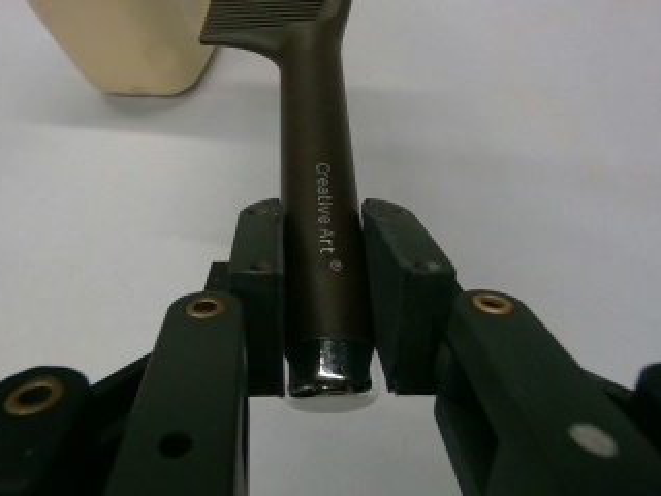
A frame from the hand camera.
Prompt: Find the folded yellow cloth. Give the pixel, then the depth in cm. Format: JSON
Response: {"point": null, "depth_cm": null}

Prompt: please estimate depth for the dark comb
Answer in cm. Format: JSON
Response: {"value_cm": 9.5}

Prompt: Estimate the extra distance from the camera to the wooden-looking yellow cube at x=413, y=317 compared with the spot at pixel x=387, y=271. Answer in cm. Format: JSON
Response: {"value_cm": null}

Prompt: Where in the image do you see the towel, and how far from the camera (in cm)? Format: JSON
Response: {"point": null, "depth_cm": null}

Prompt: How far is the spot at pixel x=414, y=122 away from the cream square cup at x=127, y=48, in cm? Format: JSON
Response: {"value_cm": 16.4}

